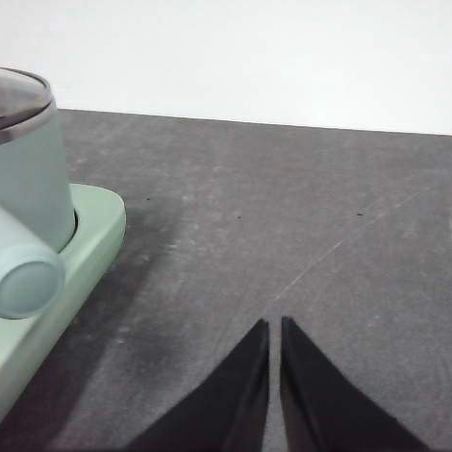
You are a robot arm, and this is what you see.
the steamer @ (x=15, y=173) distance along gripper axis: 120 millimetres
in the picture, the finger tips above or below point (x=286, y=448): above
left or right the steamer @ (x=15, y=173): left
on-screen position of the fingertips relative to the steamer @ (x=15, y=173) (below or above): below
